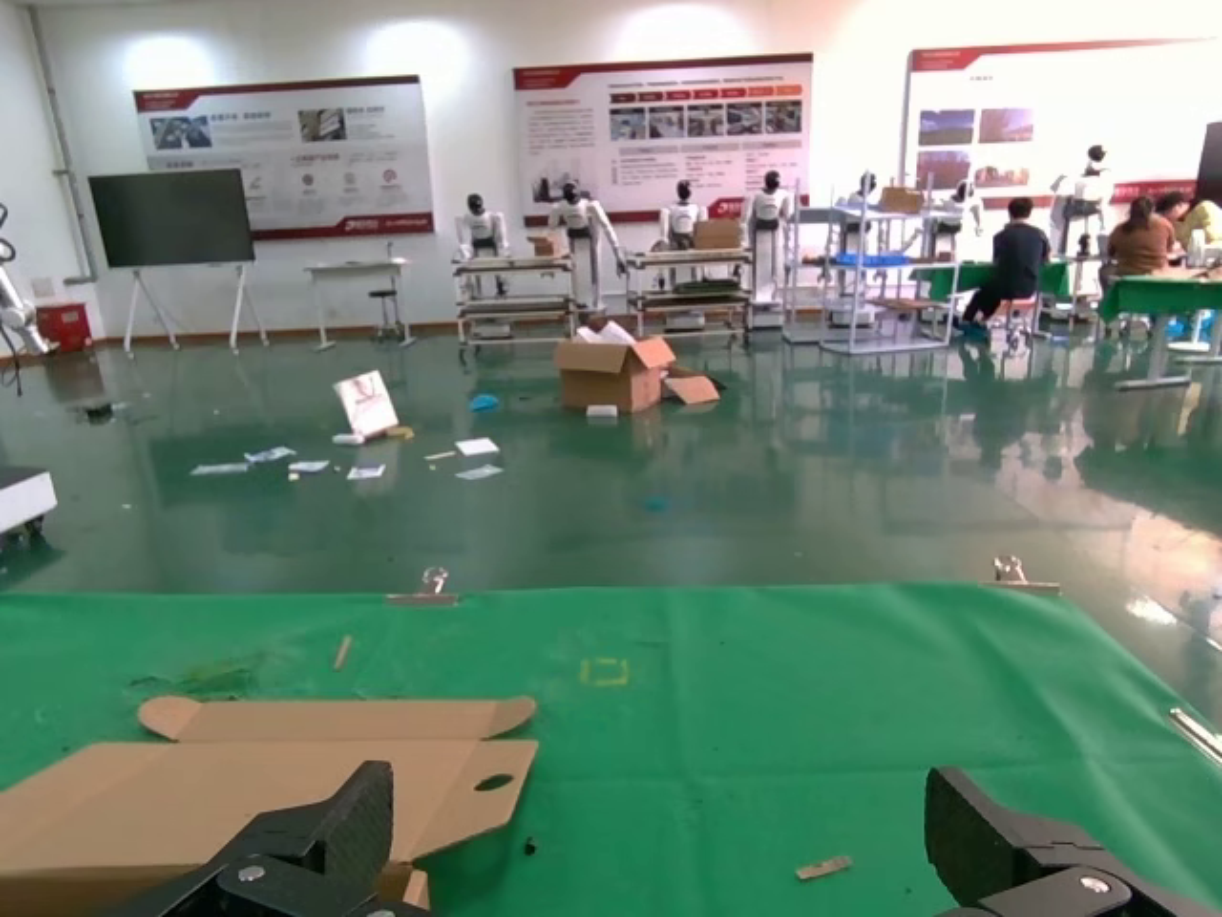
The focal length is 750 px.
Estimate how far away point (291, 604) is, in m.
0.760
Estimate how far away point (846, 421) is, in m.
4.413
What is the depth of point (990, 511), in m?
3.159
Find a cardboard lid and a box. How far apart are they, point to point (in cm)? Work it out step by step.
Cardboard lid: pixel (176, 717), depth ≈ 57.5 cm
Box: pixel (600, 373), depth ≈ 433.3 cm
Difference across the image ≈ 75.9 cm
Depth difference = 433.3 − 57.5 = 375.8 cm
Distance = √(difference across the image² + depth difference²) = √(75.9² + 375.8²) = 383.4 cm
